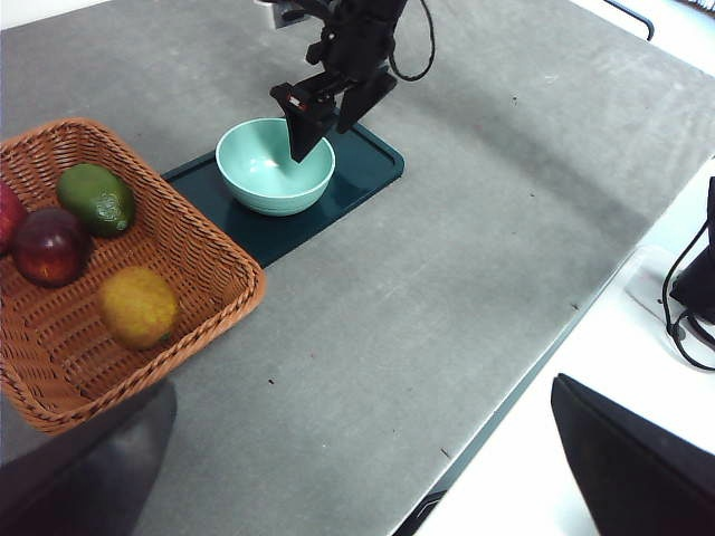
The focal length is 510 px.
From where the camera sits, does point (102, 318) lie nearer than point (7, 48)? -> Yes.
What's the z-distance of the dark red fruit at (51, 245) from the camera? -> About 41.6 centimetres.
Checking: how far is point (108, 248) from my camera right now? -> About 48.3 centimetres.
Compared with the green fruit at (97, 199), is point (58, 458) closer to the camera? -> Yes.
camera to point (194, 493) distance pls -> About 37.7 centimetres.
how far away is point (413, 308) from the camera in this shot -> About 49.9 centimetres.
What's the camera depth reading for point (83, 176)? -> About 46.1 centimetres.
